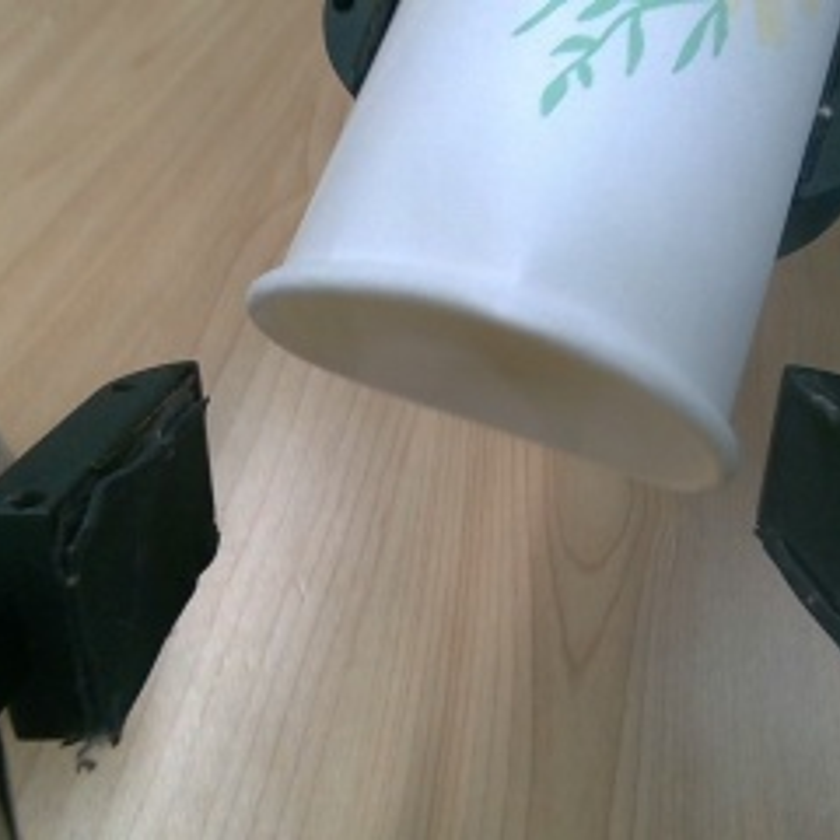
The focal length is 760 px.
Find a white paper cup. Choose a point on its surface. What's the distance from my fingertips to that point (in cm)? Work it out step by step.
Where the fingertips would meet: at (508, 433), depth: about 11.2 cm
White paper cup: at (519, 278), depth: about 7.1 cm
Ahead = object depth - fingertip depth = 7.1 - 11.2 = -4.1 cm
Right of the fingertips: about -0.3 cm
Down from the fingertips: about -1.5 cm
Total distance = sqrt(ahead^2 + right^2 + down^2) = sqrt((-4.1)^2 + (-0.3)^2 + (-1.5)^2) = 4.4 cm
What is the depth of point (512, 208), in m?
0.073
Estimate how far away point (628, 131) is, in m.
0.074
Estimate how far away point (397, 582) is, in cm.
20.4
